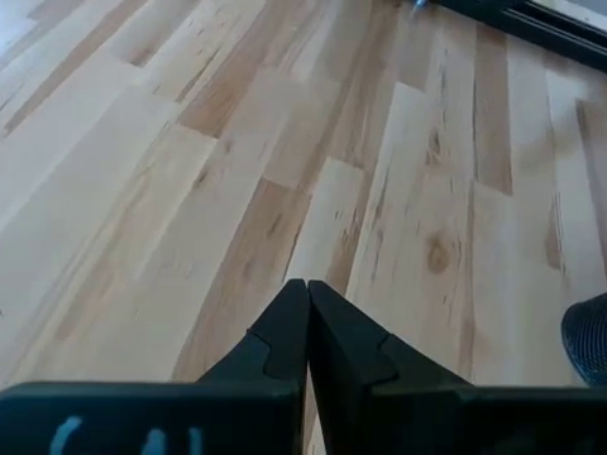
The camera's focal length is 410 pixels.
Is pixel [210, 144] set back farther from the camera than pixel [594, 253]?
Nope.
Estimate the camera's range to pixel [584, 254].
Roughly 378 millimetres.
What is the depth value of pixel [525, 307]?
Roughly 327 millimetres.
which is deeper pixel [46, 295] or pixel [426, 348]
Pixel [426, 348].
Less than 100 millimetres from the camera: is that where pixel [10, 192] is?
Nope.
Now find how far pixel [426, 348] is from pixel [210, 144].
Roughly 222 millimetres.
